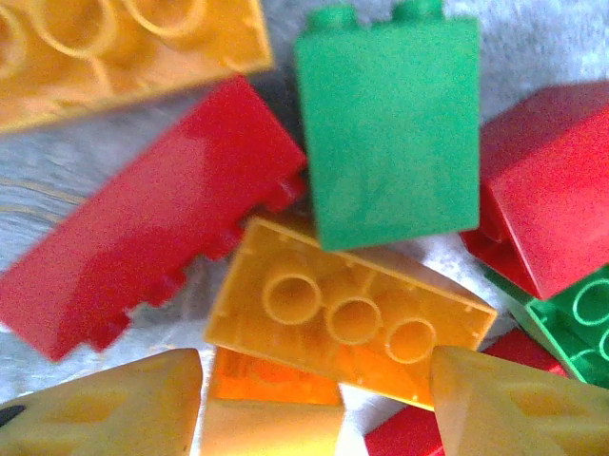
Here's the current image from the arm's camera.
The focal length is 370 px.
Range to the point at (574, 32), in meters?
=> Roughly 0.096 meters
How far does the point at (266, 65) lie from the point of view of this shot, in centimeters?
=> Roughly 6.8 centimeters
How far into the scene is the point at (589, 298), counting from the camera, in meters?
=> Roughly 0.099 meters
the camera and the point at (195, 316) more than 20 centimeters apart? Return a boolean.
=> False
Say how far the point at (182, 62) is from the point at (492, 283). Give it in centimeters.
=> Roughly 9.5 centimeters
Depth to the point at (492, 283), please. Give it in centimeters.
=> Roughly 10.4 centimeters
